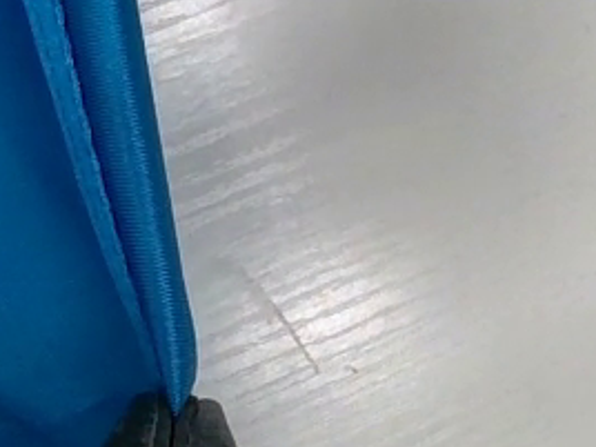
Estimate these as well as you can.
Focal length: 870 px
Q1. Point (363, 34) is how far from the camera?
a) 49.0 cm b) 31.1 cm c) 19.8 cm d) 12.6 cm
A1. c) 19.8 cm

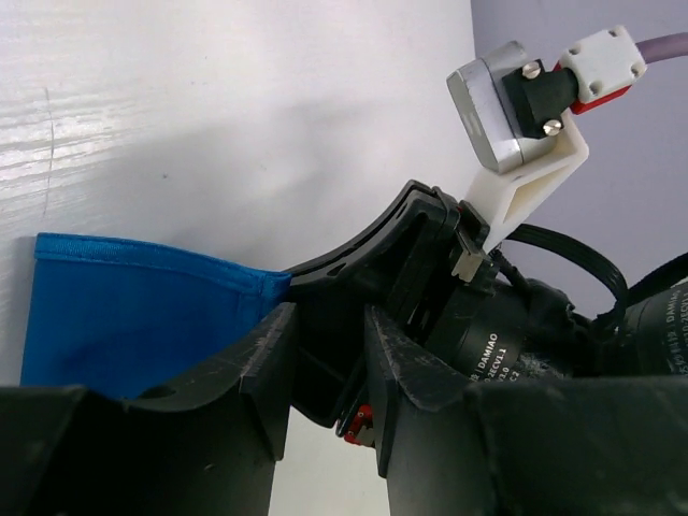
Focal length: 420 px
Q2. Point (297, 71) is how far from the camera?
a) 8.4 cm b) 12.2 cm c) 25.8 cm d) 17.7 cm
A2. c) 25.8 cm

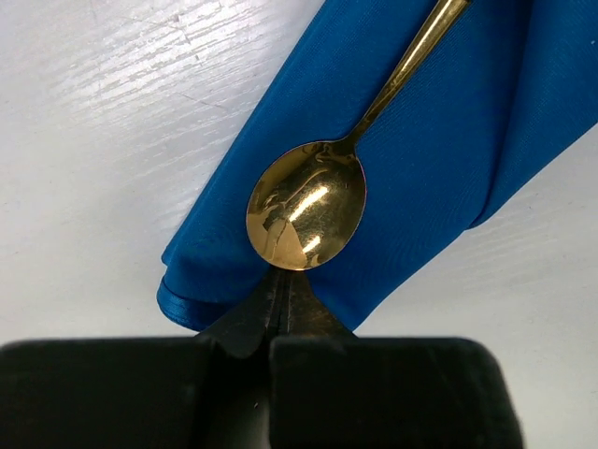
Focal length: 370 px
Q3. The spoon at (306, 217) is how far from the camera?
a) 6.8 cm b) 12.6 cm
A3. b) 12.6 cm

